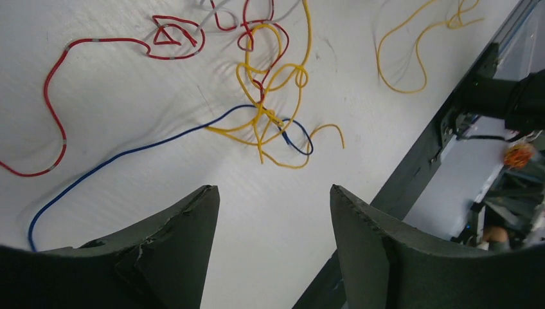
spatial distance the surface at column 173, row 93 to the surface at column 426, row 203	52.8 centimeters
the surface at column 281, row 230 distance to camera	28.9 centimeters
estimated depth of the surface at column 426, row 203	54.2 centimeters
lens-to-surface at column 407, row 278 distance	6.2 centimeters
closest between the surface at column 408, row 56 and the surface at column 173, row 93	The surface at column 173, row 93
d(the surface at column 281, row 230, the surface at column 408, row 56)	24.6 centimeters
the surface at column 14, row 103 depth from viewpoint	13.2 centimeters
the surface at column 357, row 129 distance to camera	31.0 centimeters
